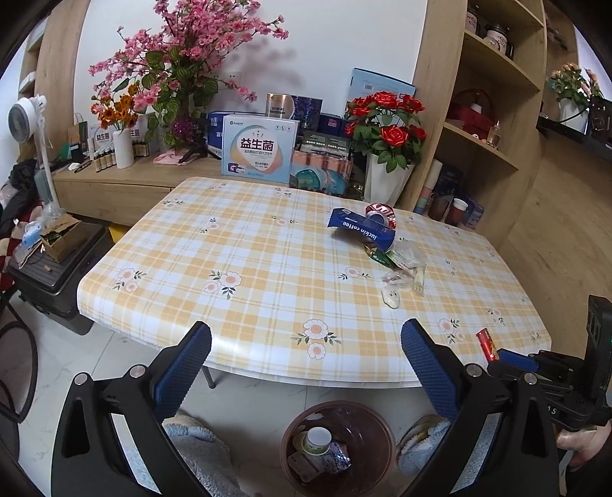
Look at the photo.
<question>What's the depth of the brown waste bin @ (336, 447) in this frame?
Options: 0.28 metres | 0.08 metres | 0.15 metres | 0.53 metres</question>
<answer>0.53 metres</answer>
<question>How much distance separates the camera from the spot at pixel (102, 275)?
Options: 0.34 metres | 0.16 metres | 0.04 metres | 0.08 metres</question>
<answer>0.34 metres</answer>
<question>Find the depth of the spot at pixel (159, 403).
Options: 0.03 metres | 0.11 metres | 0.06 metres</question>
<answer>0.06 metres</answer>
